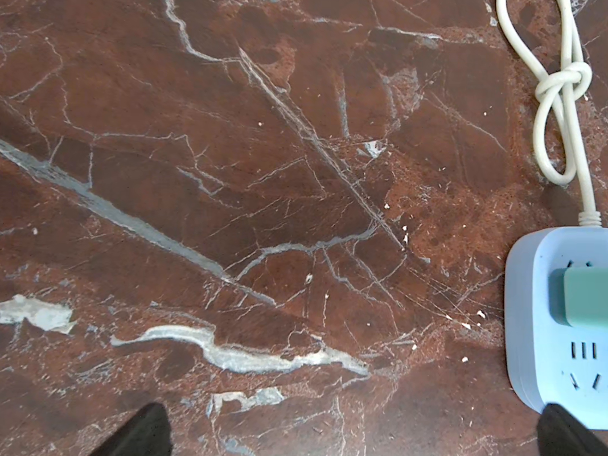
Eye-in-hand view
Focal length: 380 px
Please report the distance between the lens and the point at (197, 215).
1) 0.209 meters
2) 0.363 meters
1
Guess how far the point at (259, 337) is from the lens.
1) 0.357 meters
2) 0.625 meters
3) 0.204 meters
3
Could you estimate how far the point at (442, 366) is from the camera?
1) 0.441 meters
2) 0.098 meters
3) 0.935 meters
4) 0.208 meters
4
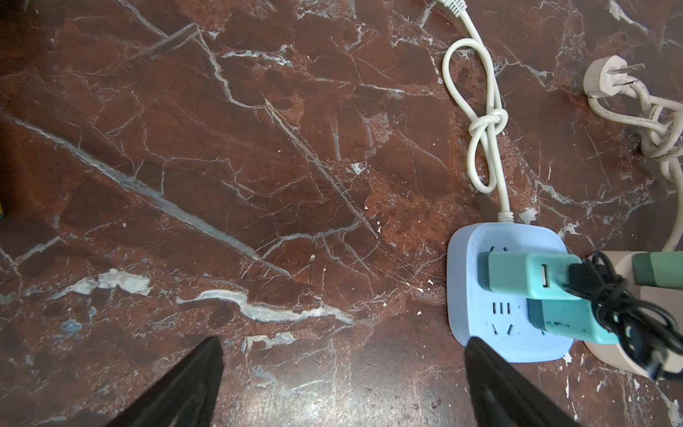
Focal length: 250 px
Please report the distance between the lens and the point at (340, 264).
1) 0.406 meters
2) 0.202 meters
2
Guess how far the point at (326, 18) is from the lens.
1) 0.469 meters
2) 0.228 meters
2
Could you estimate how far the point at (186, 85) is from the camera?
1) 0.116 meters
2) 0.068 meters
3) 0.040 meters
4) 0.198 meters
4
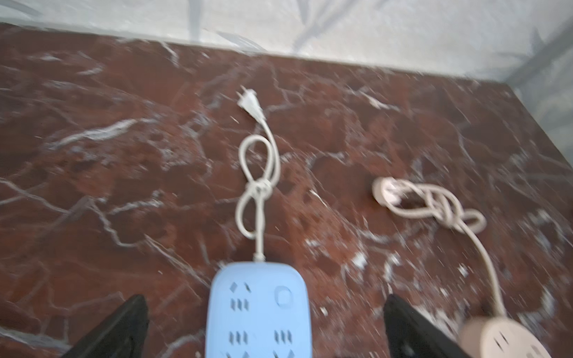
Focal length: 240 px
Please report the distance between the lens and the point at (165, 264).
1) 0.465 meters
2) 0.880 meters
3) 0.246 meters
3
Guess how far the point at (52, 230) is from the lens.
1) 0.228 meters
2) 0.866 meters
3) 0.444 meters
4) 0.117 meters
1
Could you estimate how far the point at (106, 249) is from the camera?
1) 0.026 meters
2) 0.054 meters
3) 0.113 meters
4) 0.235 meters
4
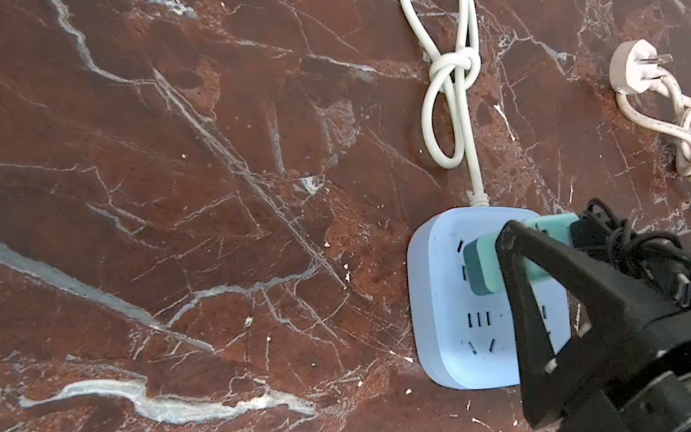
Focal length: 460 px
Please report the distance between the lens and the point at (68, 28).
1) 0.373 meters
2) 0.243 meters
2
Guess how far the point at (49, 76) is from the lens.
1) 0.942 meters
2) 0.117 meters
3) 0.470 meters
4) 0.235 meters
4
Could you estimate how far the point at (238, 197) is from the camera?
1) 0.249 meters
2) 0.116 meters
1
